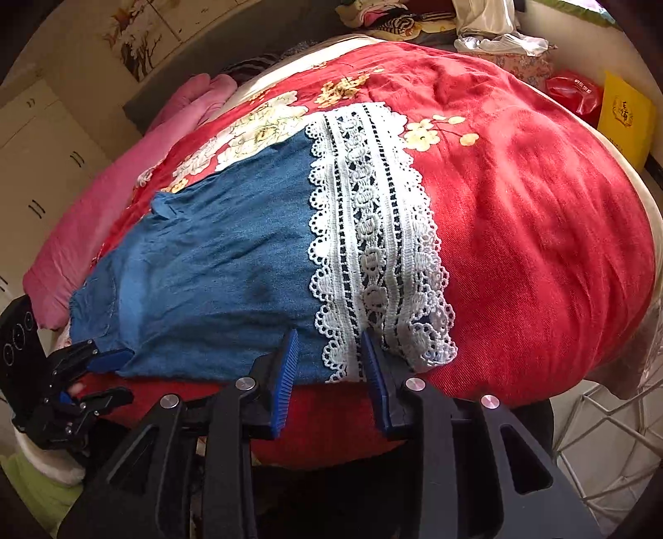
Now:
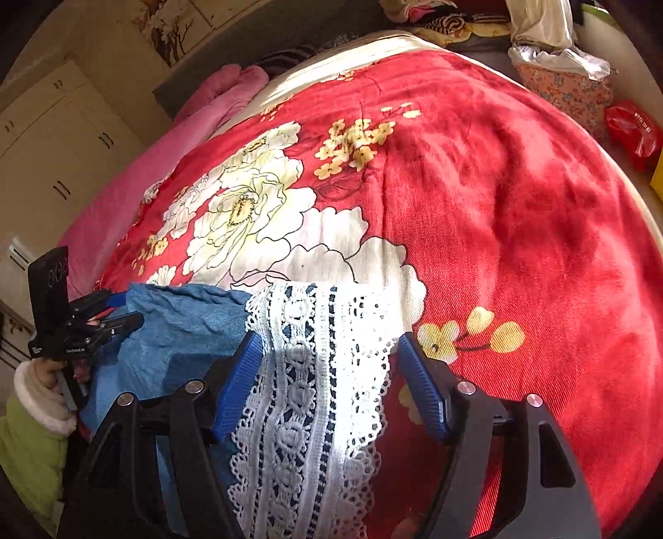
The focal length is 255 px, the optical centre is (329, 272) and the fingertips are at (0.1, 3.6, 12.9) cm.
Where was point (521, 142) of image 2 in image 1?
[445, 66]
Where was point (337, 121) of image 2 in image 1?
[326, 83]
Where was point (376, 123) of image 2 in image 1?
[356, 77]
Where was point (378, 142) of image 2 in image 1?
[360, 84]
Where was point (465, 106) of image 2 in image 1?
[412, 61]
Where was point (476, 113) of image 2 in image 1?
[419, 63]
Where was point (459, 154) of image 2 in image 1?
[410, 77]
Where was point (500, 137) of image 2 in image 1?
[433, 68]
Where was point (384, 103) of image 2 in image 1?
[358, 70]
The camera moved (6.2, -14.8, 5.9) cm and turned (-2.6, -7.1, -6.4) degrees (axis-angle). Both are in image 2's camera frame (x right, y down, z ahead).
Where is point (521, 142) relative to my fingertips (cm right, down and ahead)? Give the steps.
Same point in image 1: (445, 66)
Lens distortion: too large to triangulate
Estimated depth ≈ 11.5 cm
Right of the camera ≈ 12.6 cm
Down from the camera ≈ -8.6 cm
From the fingertips = (right, down, depth) - fingertips = (12.6, -8.6, 11.5) - (0.1, 3.6, 12.9) = (12.5, -12.2, -1.4) cm
Is that point where the fingertips would close? no
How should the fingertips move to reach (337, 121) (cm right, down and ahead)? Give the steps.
Same point in image 1: (326, 83)
Lens distortion: too large to triangulate
Estimated depth ≈ 25.8 cm
Right of the camera ≈ 1.0 cm
Down from the camera ≈ -17.5 cm
From the fingertips = (right, down, depth) - fingertips = (1.0, -17.5, 25.8) - (0.1, 3.6, 12.9) = (0.9, -21.1, 12.9) cm
Is that point where the fingertips would close? no
